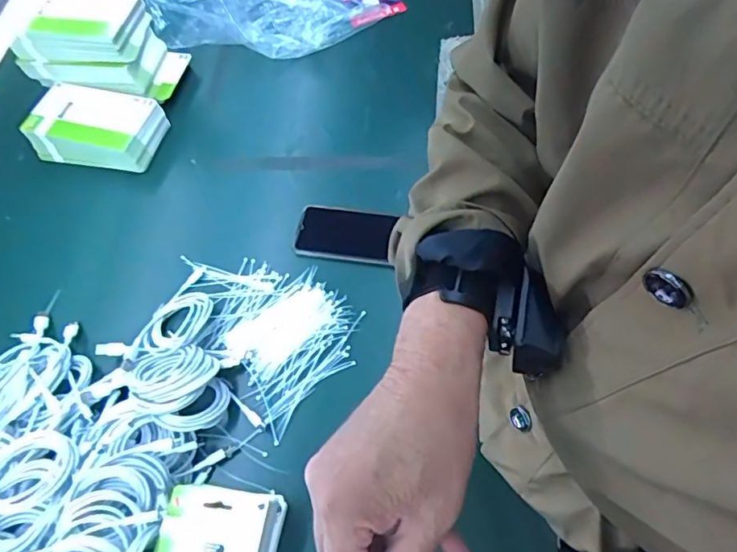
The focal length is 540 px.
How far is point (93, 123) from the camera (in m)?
0.808
